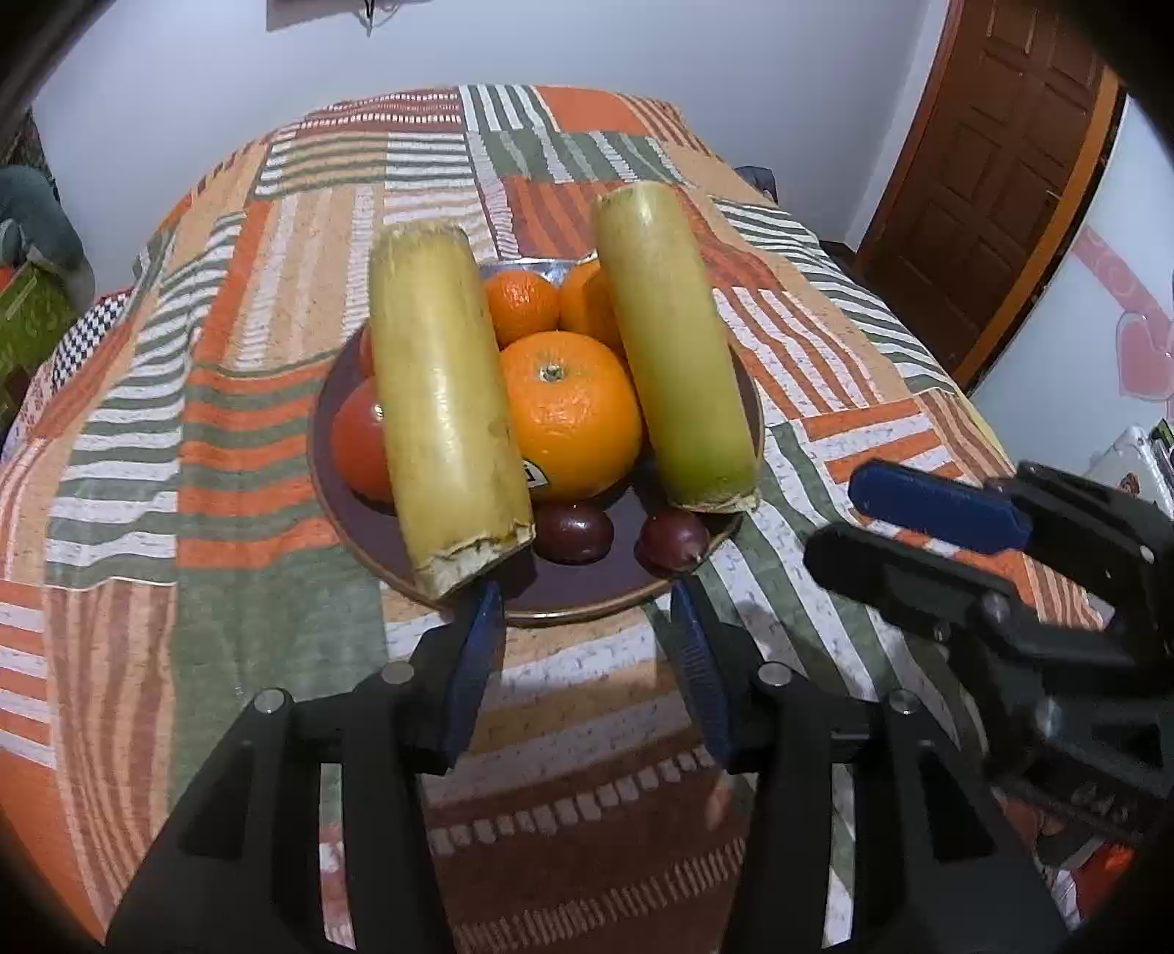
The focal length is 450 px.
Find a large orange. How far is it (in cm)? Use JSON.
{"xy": [572, 395], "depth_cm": 13.9}
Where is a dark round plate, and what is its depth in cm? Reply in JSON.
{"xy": [544, 591], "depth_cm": 13.9}
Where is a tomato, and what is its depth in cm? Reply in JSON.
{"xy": [356, 428], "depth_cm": 13.3}
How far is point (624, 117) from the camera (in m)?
0.425
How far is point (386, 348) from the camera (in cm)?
11.3
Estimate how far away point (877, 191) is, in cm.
143.6
